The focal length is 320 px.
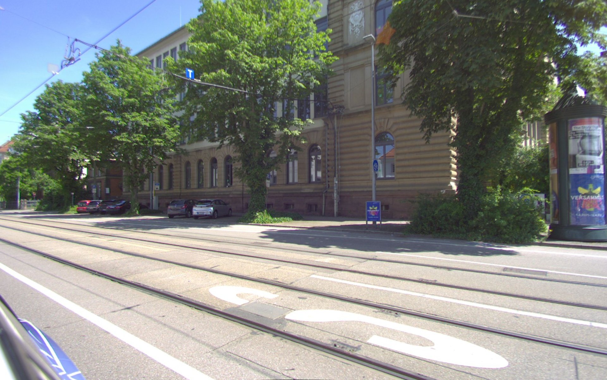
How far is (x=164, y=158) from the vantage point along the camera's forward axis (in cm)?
3042

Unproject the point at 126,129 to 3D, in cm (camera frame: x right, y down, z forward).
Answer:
(-1488, -502, 2718)

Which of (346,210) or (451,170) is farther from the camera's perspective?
(346,210)

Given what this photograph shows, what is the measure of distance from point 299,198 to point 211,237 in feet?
41.9

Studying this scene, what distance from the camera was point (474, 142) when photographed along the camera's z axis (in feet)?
40.0

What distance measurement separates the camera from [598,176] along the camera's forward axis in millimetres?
10139

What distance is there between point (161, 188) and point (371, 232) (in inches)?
1226

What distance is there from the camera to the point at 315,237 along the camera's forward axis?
483 inches

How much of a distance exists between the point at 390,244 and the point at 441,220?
330 centimetres

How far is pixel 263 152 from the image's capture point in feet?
59.3

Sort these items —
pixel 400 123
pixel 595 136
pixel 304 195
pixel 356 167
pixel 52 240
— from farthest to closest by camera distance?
pixel 304 195, pixel 356 167, pixel 400 123, pixel 52 240, pixel 595 136

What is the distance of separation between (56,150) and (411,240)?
41.8 m

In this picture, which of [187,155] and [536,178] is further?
[187,155]

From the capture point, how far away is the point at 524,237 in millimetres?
10522

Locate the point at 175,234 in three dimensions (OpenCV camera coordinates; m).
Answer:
(-5.36, 1.91, 13.73)

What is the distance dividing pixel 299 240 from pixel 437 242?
482cm

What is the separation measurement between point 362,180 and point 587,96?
12.0 metres

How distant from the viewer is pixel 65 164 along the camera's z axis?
118ft

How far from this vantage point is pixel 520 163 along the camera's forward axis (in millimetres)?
18373

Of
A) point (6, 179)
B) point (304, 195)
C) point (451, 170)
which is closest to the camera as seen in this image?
point (451, 170)

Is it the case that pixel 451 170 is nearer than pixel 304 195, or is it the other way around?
pixel 451 170

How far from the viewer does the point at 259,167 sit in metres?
19.1

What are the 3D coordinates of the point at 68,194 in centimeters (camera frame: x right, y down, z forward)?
(-2811, 64, 3852)
